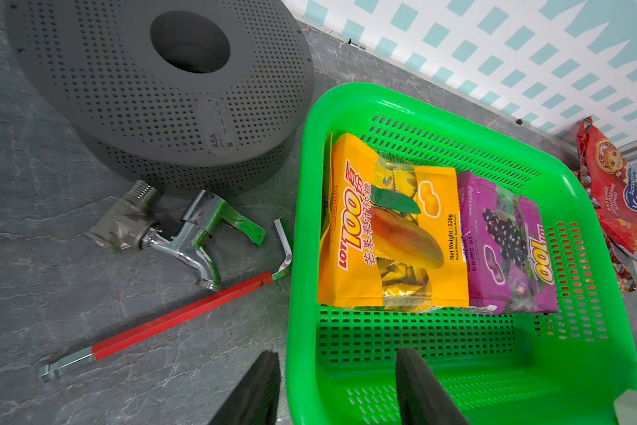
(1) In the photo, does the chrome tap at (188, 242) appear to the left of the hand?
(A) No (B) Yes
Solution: (B)
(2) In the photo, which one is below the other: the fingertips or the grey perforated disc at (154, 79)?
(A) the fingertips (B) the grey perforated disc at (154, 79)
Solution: (A)
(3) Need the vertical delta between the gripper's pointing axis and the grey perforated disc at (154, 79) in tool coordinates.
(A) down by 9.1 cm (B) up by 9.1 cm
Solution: (B)
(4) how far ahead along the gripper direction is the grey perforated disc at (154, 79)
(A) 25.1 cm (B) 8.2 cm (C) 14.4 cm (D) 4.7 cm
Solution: (C)
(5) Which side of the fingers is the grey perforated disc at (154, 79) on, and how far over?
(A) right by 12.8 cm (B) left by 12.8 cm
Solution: (B)
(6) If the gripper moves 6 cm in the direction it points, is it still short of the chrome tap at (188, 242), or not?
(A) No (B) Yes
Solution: (B)
